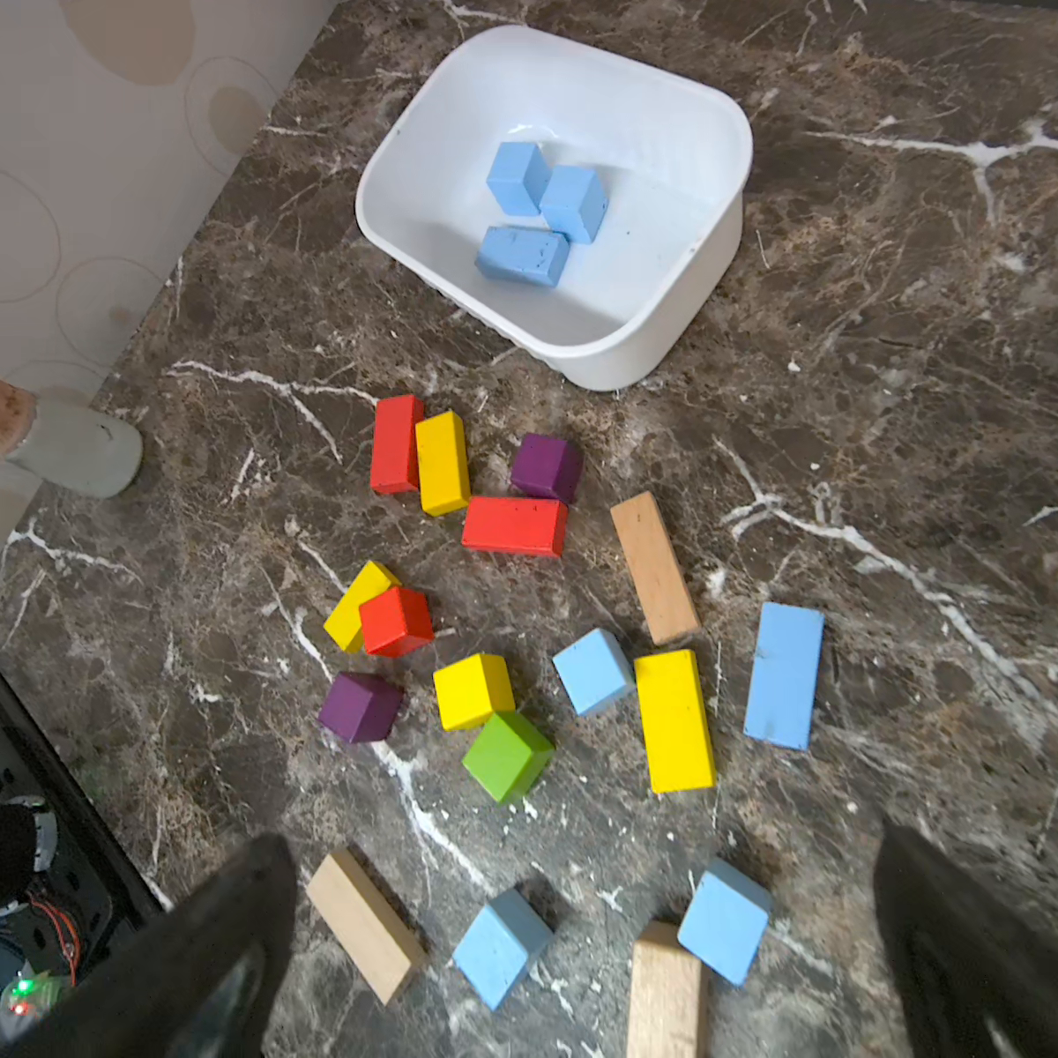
Jaw opening for the light blue building block near (788, 641)? Reply in plain English.
=> Maybe 2.8 centimeters.
What is the depth value of the light blue building block near (788, 641)? Reply in plain English.
=> Looks like 28.4 centimeters.
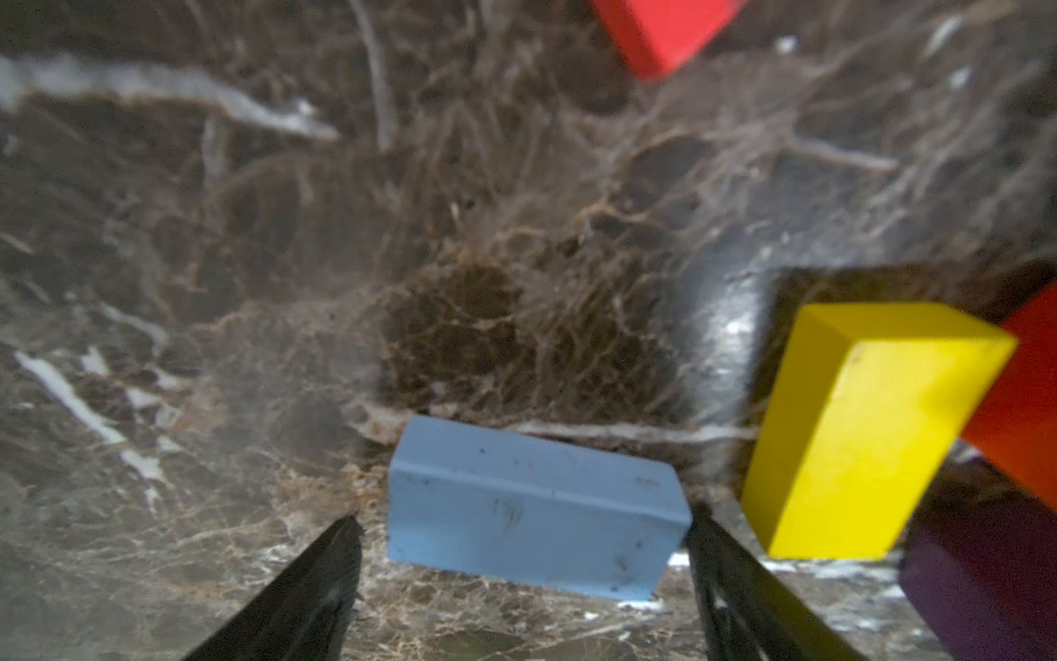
Jaw opening for the light blue block? Reply in plain English.
=> Maybe 3.0 centimeters.
What is the depth value of the light blue block? Reply in plain English.
=> Looks like 7.3 centimeters.
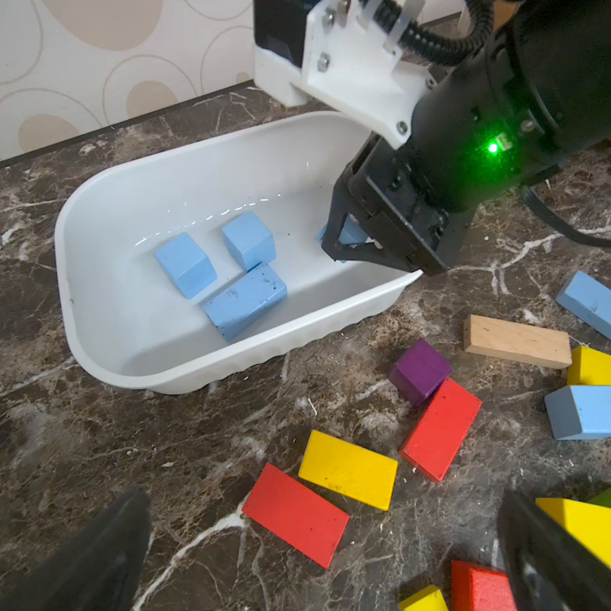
What is the depth value of the small red block near (299, 516)? Reply in plain English.
=> Looks like 21.1 centimeters.
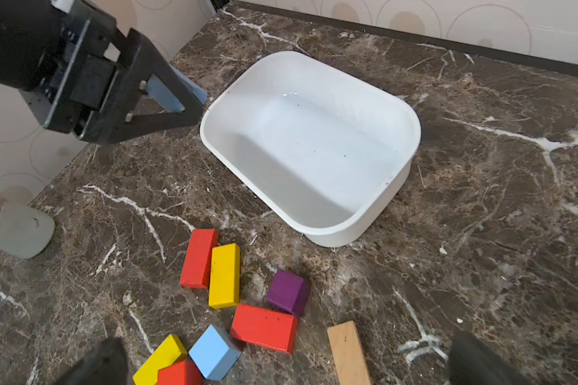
What is the depth value of the brick near (267, 328)? Reply in plain English.
=> Looks like 30.7 centimeters.
